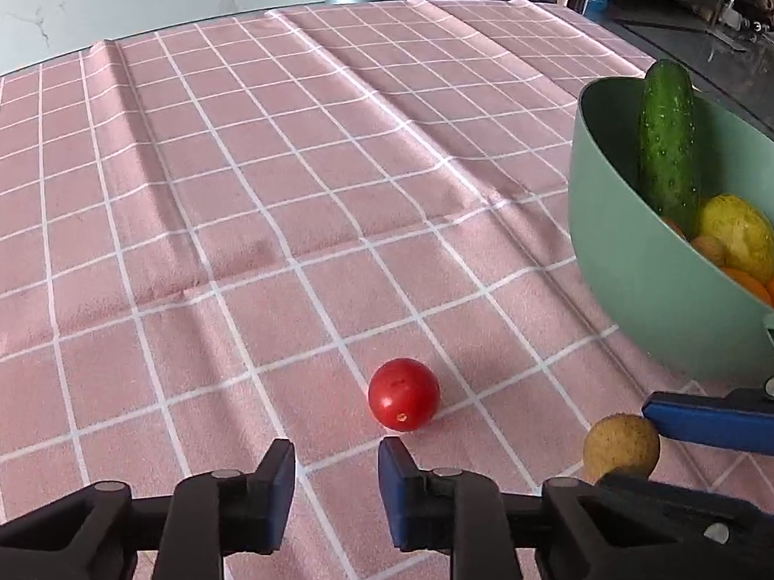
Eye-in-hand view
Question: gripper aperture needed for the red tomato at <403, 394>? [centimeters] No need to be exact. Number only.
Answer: 3

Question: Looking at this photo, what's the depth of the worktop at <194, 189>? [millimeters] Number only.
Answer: 284

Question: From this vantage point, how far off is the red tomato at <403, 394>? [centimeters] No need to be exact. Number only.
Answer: 19

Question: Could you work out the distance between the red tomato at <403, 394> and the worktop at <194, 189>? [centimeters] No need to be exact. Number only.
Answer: 17

